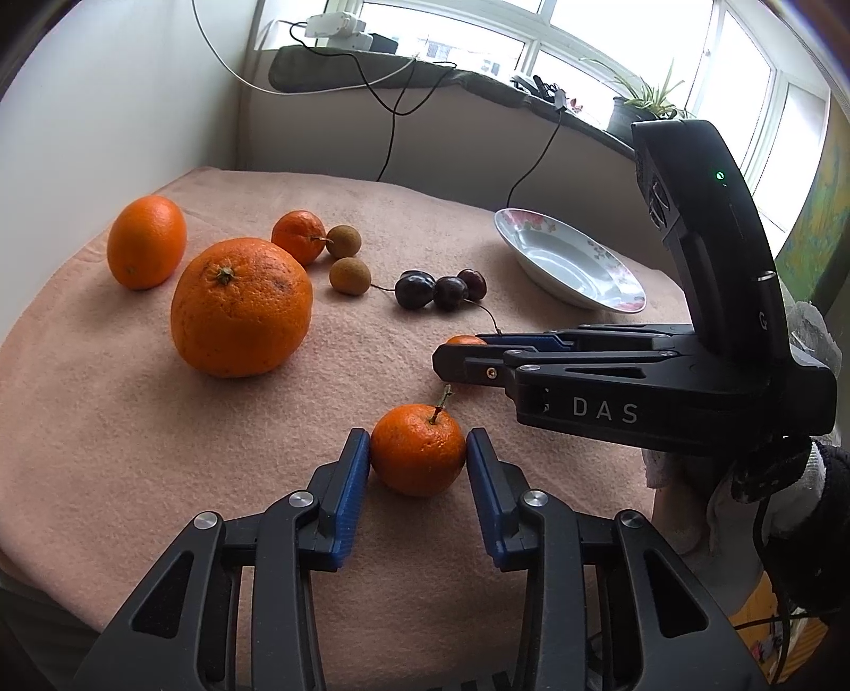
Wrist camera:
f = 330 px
Compared to 2 inches, is the small stemmed mandarin at (418, 449) wider?
Nope

Calculate the distance from the small stemmed mandarin at (418, 449) to the cabled windowsill ledge at (425, 75).
The distance is about 21 inches.

What depth would a depth sensor at the camera report for the small stemmed mandarin at (418, 449)?
Estimated at 4 inches.

